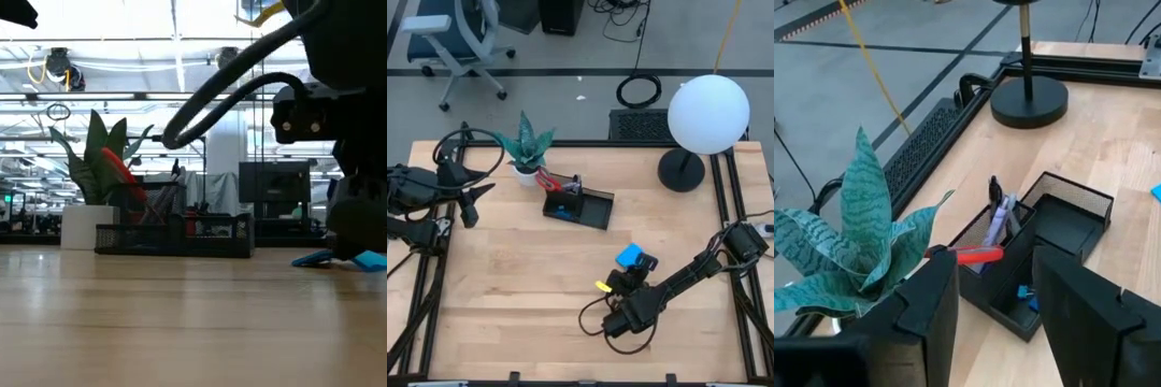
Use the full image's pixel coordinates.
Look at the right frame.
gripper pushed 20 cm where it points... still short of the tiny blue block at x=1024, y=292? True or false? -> True
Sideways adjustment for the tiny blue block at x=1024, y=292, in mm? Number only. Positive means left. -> -68
